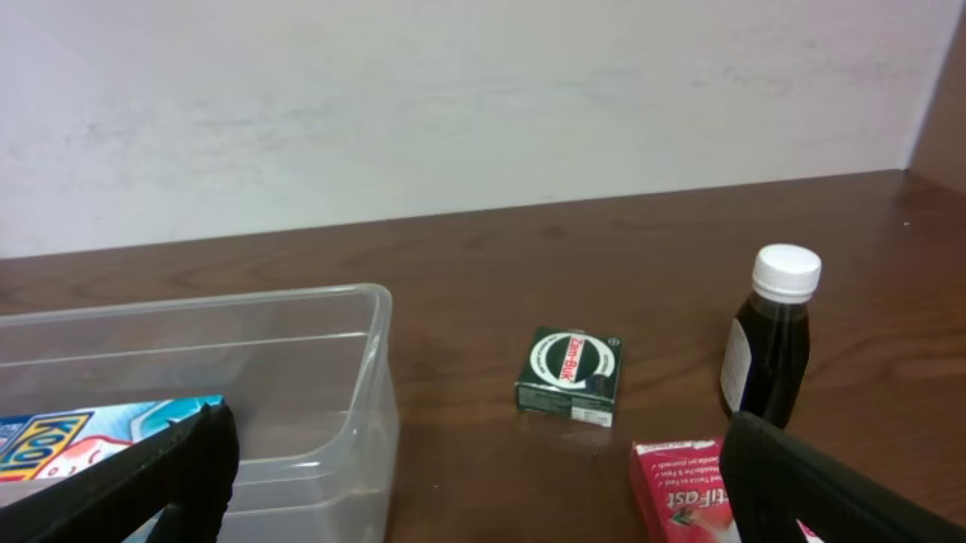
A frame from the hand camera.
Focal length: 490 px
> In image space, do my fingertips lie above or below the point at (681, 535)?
above
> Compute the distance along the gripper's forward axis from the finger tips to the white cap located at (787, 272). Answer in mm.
154 millimeters
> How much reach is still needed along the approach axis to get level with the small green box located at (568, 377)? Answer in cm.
18.6 centimeters
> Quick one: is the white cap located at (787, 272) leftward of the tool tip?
no
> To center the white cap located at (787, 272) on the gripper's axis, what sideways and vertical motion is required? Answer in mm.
156 millimeters right, then 33 millimeters down
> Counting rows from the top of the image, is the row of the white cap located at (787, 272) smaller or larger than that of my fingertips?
smaller
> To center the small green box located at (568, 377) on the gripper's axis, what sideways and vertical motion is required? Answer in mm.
56 millimeters right, then 123 millimeters down
